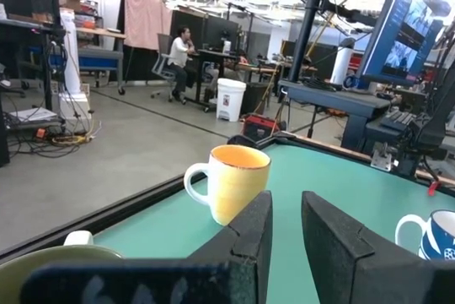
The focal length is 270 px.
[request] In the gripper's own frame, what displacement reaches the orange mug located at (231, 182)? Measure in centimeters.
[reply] 5.4cm to the left, 10.6cm down, 23.6cm forward
